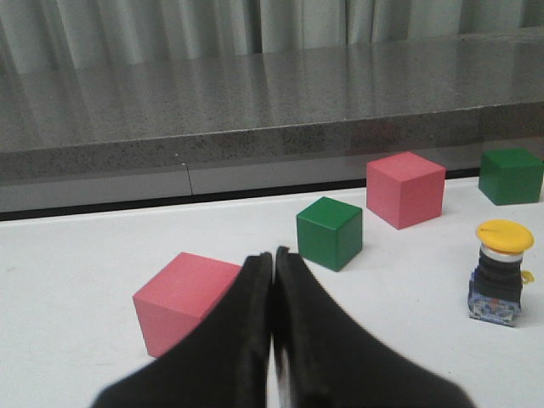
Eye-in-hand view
For the spot at pixel (477, 115) and the spot at pixel (308, 376), which is farther from the camera?
The spot at pixel (477, 115)
Give the 3D distance separating the spot at pixel (288, 110) and the spot at pixel (485, 100).
25.1 cm
Tell me the distance between the camera and the spot at pixel (301, 40).
111.7 cm
How long would a straight line from the spot at pixel (301, 40) to the spot at pixel (423, 155) be?
68.4 cm
